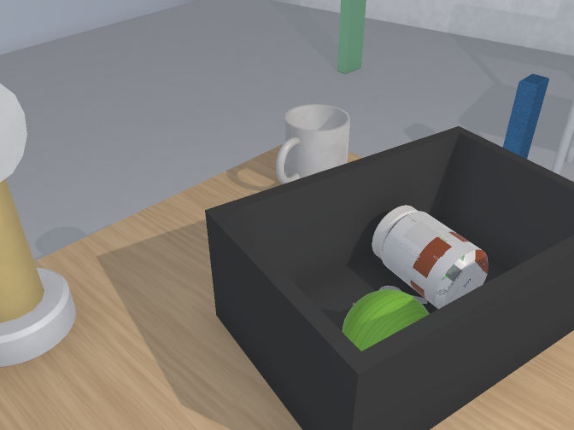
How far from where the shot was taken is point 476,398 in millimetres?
435

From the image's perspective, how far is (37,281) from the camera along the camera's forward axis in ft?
1.566

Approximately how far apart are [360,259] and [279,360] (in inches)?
7.80

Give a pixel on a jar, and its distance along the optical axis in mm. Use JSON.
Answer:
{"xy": [429, 255], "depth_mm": 489}

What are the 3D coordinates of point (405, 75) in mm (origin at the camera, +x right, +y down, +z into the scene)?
(608, -717, 2764)

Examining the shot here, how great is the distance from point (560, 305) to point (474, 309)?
13.7 centimetres

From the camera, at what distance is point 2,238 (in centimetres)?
42.8

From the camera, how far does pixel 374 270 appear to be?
56.4 centimetres

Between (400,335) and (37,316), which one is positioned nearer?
(400,335)

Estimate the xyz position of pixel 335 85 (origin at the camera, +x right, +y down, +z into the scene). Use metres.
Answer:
(0.236, -0.632, 2.643)

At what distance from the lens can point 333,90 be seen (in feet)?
8.493

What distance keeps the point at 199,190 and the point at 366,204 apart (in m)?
0.250

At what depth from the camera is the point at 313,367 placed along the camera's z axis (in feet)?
1.177

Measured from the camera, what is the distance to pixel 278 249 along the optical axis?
1.643 ft

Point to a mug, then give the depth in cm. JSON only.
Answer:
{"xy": [311, 143], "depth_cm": 64.9}

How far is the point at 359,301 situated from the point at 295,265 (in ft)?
0.344

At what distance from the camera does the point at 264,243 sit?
19.16 inches

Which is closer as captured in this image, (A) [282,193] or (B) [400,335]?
(B) [400,335]

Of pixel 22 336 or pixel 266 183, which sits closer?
pixel 22 336
